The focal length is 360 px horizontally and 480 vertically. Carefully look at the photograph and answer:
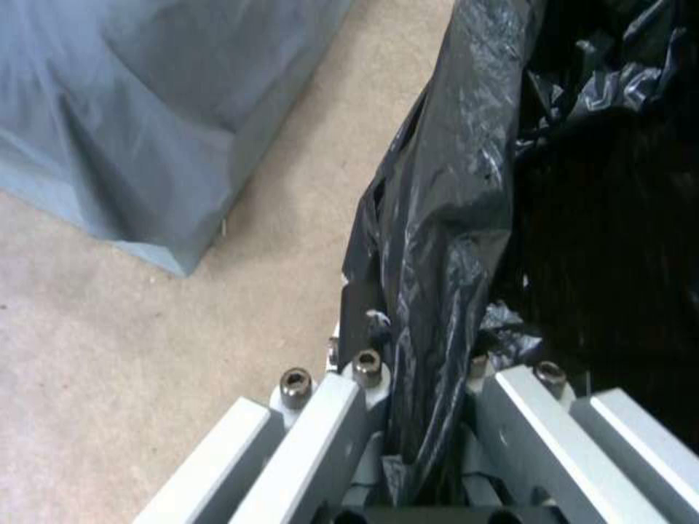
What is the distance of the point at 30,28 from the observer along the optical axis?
12.28 inches

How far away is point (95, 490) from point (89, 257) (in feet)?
0.968

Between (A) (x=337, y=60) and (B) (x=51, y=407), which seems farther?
(A) (x=337, y=60)

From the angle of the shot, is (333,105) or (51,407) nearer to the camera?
(51,407)

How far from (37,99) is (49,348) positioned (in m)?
0.323

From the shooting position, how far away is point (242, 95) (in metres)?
0.463

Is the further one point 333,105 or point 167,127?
point 333,105

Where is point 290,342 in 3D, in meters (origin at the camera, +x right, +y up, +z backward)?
(-0.079, -0.074, -0.473)

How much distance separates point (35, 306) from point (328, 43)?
62.2 centimetres

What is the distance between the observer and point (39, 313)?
54.6 centimetres

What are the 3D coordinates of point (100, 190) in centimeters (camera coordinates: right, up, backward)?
(-24.4, 5.7, -34.7)

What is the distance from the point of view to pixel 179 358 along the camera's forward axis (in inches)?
19.03

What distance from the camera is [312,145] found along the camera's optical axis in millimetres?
632

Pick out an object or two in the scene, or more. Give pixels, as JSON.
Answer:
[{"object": "crinkly liner", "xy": [445, 218]}]

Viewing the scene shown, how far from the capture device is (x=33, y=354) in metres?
0.513

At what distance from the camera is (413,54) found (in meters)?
0.708

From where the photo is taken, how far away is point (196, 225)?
40.3 cm

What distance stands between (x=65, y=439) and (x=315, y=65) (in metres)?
0.624
